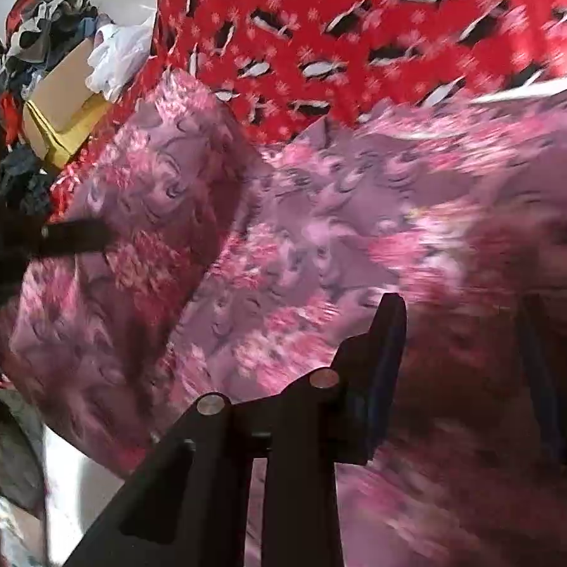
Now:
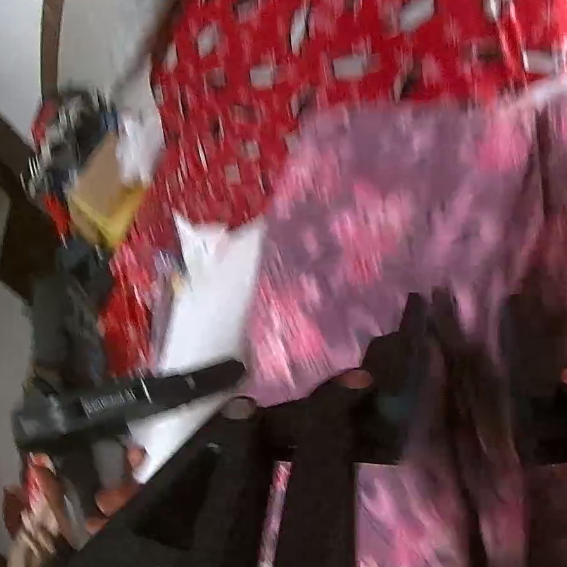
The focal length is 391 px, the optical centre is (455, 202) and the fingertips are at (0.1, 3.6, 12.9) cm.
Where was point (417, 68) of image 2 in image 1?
[501, 9]
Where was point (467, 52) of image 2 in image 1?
[563, 10]
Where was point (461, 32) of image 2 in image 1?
out of view
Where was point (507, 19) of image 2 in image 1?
out of view
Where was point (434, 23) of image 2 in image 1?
out of view
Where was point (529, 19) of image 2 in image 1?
out of view
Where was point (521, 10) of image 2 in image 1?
out of view
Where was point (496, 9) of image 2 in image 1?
out of view
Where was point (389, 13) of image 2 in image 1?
out of view
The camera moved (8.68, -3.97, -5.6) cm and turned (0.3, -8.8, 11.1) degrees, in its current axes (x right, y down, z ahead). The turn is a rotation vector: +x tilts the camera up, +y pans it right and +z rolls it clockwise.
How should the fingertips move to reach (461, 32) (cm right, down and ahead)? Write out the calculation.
In image 1: out of view, so can't triangulate
Depth ≈ 30.6 cm
Right of the camera ≈ 0.5 cm
Down from the camera ≈ -14.3 cm
From the fingertips = (right, down, depth) - fingertips = (0.5, -14.3, 30.6) - (0.1, 3.6, 12.9) = (0.4, -17.9, 17.7) cm
Between the fingers? no
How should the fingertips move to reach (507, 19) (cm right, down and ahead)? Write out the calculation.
In image 1: out of view, so can't triangulate
Depth ≈ 28.9 cm
Right of the camera ≈ 4.1 cm
Down from the camera ≈ -14.7 cm
From the fingertips = (right, down, depth) - fingertips = (4.1, -14.7, 28.9) - (0.1, 3.6, 12.9) = (4.0, -18.3, 16.0) cm
Between the fingers? no
